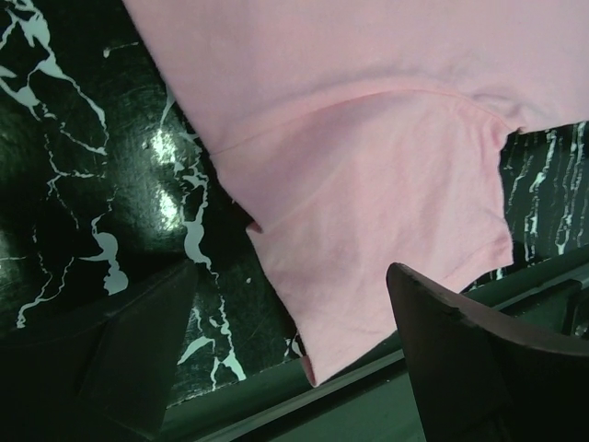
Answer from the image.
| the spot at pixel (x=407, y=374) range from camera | 10 in |
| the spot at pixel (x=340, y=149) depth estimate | 7 in |
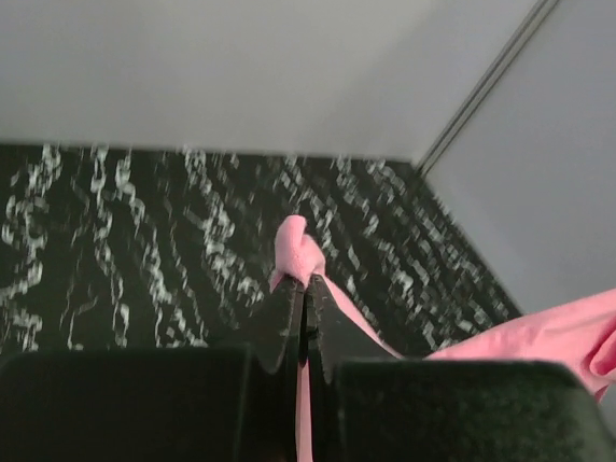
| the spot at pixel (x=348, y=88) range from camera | 33 in |
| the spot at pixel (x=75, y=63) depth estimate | 24 in |
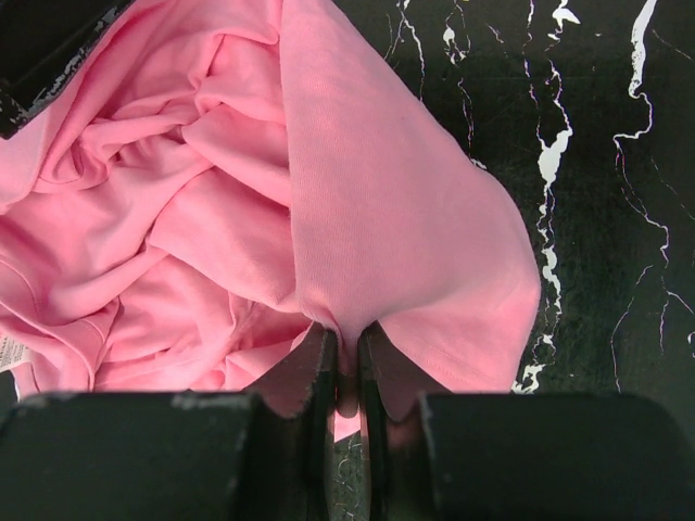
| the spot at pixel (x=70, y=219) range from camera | 10 in |
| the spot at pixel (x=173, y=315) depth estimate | 10 in |
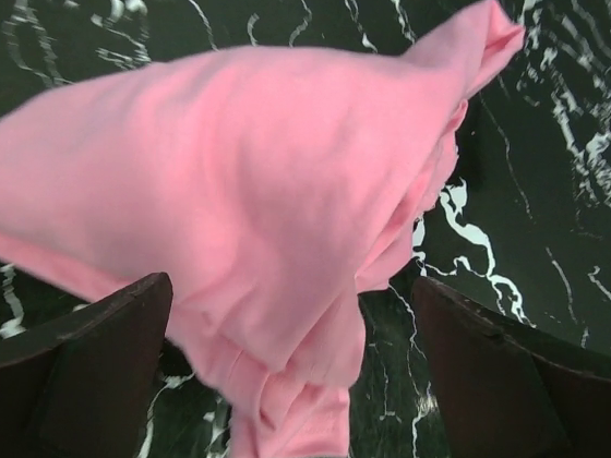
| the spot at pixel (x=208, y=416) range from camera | 8 in |
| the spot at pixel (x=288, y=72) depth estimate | 8 in |
